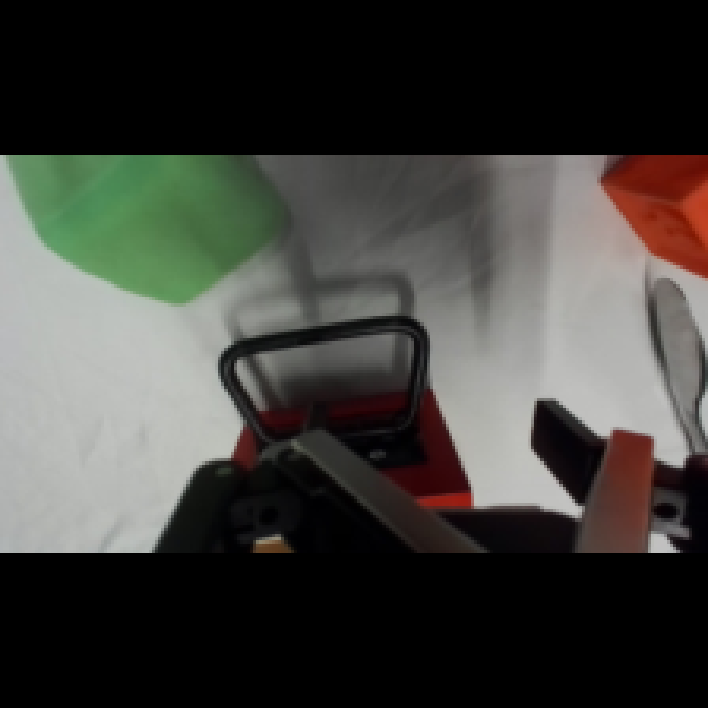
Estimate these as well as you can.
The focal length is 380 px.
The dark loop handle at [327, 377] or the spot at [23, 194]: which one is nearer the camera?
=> The spot at [23, 194].
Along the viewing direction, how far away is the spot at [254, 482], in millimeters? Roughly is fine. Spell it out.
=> One hundred four millimetres.
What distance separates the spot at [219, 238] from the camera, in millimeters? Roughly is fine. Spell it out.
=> One hundred sixty-two millimetres.
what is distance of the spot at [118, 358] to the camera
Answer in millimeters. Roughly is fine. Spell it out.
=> Two hundred twenty-two millimetres.
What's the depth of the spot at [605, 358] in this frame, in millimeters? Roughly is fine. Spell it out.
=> Two hundred thirty-four millimetres.
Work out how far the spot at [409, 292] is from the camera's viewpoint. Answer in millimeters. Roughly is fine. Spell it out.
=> Two hundred eight millimetres.
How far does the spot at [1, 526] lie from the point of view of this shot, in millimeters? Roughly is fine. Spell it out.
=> Two hundred eighty-nine millimetres.
